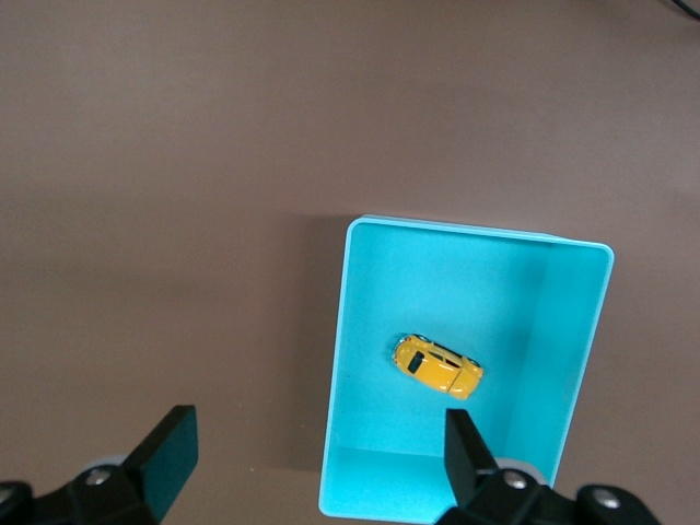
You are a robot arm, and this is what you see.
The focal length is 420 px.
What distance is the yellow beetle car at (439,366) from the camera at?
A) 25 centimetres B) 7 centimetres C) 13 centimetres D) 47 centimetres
D
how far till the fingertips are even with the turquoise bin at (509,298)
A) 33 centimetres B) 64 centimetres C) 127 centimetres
A
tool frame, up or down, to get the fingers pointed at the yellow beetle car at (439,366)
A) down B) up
A
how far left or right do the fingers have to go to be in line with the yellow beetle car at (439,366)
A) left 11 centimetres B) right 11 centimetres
B
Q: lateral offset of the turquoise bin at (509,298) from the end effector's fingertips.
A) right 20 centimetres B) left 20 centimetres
A
